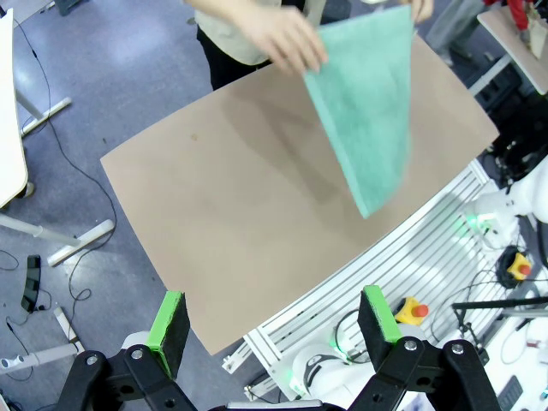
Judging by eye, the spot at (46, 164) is 1659 millimetres from the camera.
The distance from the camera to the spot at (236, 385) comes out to 1468 millimetres.
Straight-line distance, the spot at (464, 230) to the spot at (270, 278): 725 millimetres.
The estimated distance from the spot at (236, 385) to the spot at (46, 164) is 1806 millimetres.
